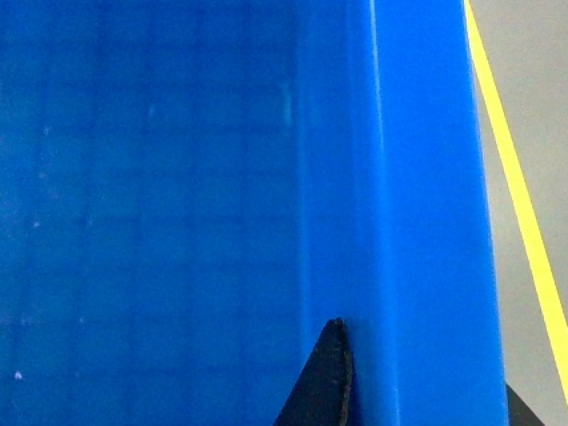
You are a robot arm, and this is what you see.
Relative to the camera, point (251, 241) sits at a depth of 0.229m.
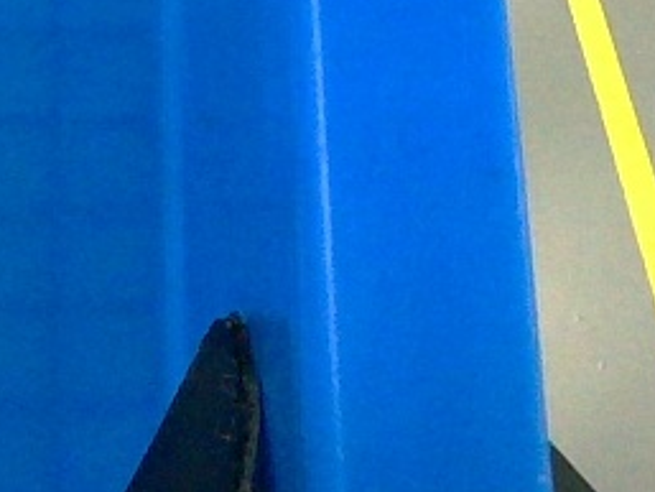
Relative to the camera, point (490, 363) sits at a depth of 0.071m.
